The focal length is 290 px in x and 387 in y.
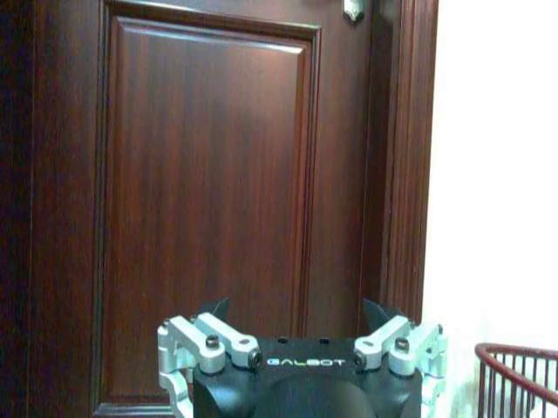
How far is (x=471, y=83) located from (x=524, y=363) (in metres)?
0.39

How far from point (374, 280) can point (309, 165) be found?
8.72 inches

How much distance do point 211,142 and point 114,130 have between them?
0.19 meters

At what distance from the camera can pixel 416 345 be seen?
145 millimetres

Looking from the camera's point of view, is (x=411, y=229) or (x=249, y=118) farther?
(x=249, y=118)

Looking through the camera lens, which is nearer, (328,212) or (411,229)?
(411,229)

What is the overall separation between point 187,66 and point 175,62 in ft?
0.08

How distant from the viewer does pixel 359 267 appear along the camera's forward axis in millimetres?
607

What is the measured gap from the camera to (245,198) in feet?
1.95

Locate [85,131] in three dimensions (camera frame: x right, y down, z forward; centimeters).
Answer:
(-38.7, -12.1, 54.8)

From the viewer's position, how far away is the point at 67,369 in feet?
1.82

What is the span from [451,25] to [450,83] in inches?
3.19

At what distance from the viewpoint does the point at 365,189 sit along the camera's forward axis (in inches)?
23.46

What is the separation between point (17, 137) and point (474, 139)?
2.750 feet

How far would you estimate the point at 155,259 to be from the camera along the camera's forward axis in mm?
577

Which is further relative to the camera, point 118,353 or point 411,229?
point 118,353

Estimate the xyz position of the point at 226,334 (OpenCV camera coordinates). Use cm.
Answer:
(-3.0, 4.8, 14.8)

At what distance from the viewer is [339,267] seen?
61.8 cm

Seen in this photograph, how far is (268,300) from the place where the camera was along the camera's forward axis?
0.61m

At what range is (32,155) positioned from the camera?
0.53m

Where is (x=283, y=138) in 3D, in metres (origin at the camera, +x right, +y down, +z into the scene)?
(0.001, -0.119, 0.599)
